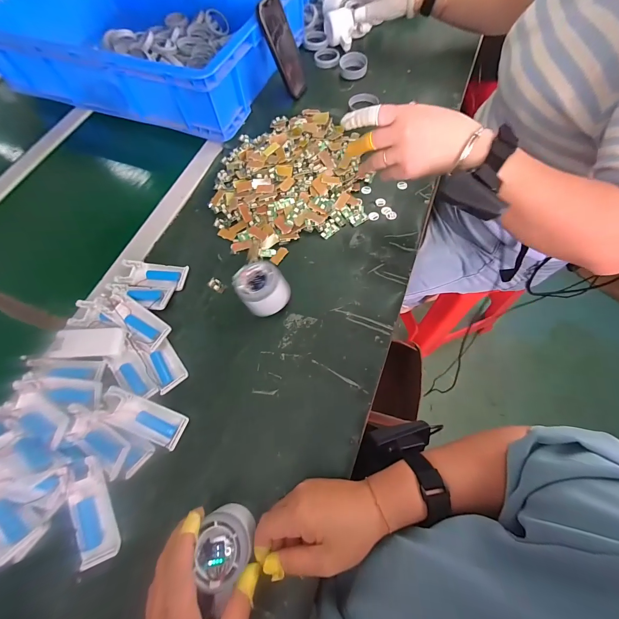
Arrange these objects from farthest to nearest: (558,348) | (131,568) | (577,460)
(558,348) > (131,568) > (577,460)

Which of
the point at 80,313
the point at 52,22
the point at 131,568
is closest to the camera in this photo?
the point at 131,568

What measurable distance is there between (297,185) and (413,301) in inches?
23.52

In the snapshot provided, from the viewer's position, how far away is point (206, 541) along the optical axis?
0.881 ft

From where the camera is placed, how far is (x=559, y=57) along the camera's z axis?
356 millimetres

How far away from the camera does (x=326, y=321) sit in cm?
39.7

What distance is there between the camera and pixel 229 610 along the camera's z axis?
24.4 centimetres

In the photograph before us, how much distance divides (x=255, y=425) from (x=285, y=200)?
1.108 ft

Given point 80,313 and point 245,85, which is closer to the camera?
point 80,313

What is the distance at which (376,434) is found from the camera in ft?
1.080

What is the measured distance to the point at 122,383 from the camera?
367mm

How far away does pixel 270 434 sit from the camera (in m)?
0.344

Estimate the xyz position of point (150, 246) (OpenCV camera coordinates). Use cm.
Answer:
(-26.1, -10.3, 46.5)

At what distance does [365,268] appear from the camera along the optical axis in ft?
1.395

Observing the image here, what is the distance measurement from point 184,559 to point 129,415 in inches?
6.74

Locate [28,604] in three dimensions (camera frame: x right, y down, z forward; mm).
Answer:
(-317, 333, 321)

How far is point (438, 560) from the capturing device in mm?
223

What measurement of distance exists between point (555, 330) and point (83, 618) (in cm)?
135.0

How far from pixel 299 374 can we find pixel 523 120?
477 millimetres

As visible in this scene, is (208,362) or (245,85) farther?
(245,85)

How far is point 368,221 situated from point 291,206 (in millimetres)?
127

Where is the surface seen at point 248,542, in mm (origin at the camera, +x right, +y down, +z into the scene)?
(-58, 219, 267)

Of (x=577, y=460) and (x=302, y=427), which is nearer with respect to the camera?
(x=577, y=460)
